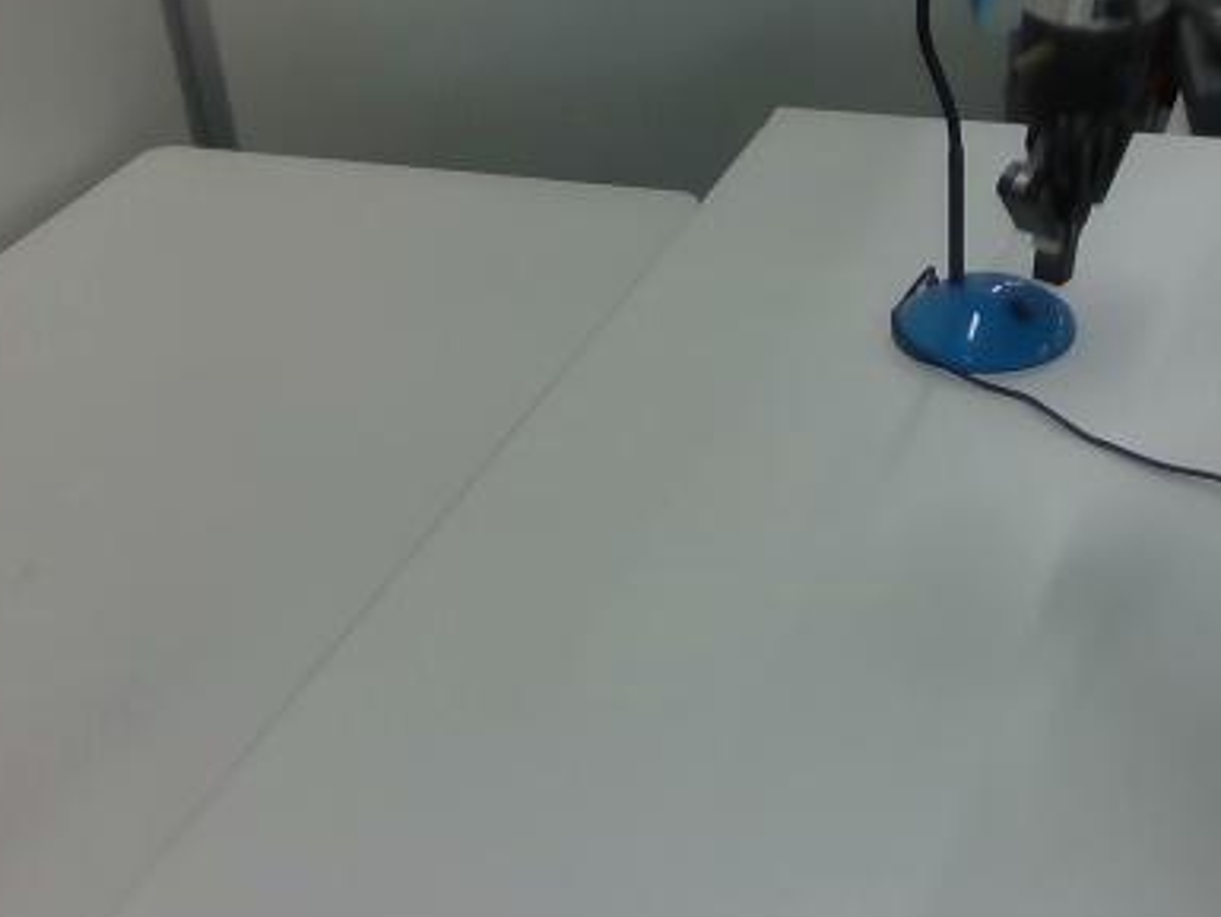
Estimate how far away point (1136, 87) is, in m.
1.117
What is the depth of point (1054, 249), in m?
1.197
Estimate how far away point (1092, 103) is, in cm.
110.9
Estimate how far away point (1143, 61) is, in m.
1.113
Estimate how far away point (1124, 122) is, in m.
1.193
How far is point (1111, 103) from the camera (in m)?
1.111
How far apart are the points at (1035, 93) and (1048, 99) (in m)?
0.009
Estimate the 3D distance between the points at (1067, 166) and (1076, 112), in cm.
4.3
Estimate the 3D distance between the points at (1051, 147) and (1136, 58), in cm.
6.7
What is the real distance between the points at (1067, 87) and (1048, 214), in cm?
7.9
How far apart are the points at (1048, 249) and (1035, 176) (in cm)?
7.3
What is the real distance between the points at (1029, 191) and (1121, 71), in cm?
8.3
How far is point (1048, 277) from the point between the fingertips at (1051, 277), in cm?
1.6
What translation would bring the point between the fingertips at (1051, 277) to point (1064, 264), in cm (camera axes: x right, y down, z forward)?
0.4, -0.4, -1.9
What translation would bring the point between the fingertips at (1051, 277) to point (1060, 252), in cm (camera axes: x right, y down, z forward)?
0.1, -1.1, -2.4
